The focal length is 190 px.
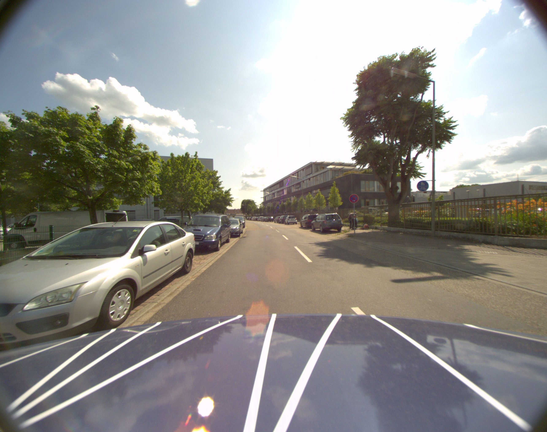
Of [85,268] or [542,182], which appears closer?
[85,268]

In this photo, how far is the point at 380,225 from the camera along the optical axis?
1658cm

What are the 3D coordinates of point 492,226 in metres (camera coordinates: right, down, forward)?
(9.21, 0.34, 8.12)

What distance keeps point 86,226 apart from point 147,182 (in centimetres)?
445

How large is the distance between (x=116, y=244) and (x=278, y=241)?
9.35 m

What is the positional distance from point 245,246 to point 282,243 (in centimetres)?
216

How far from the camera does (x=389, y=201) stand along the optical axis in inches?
599

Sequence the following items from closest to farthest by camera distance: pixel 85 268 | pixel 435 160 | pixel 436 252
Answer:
pixel 85 268
pixel 436 252
pixel 435 160

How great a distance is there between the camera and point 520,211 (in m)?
8.71

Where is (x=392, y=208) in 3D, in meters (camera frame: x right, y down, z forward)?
(9.40, -0.73, 15.33)

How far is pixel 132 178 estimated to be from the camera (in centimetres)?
960

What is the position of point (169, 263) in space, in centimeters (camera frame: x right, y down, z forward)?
(-237, 103, 434)

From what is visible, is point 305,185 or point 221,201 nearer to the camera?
point 221,201

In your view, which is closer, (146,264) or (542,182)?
(146,264)

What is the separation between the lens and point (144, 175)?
10.3 m

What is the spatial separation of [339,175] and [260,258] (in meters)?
44.1

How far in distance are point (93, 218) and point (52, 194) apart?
232 cm

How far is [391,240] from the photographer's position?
11191 mm

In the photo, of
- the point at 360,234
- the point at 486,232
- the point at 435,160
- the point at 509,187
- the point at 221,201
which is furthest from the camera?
the point at 509,187

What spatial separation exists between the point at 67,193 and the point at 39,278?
11.9 m

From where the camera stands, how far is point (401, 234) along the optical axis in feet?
42.6

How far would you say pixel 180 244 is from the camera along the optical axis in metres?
5.15

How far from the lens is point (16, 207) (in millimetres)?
7766
